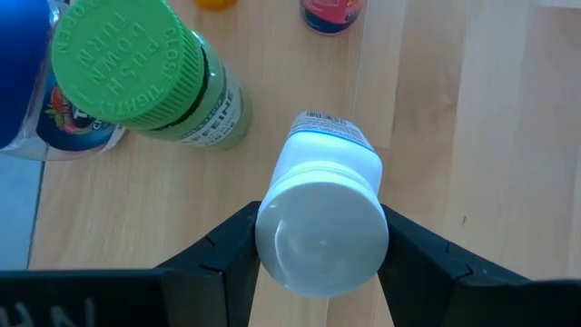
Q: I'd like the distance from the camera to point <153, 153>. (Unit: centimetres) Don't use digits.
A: twenty centimetres
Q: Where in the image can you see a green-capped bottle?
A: <135, 74>
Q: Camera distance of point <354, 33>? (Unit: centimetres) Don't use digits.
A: nineteen centimetres
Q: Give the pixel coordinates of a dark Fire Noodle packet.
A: no dark Fire Noodle packet visible
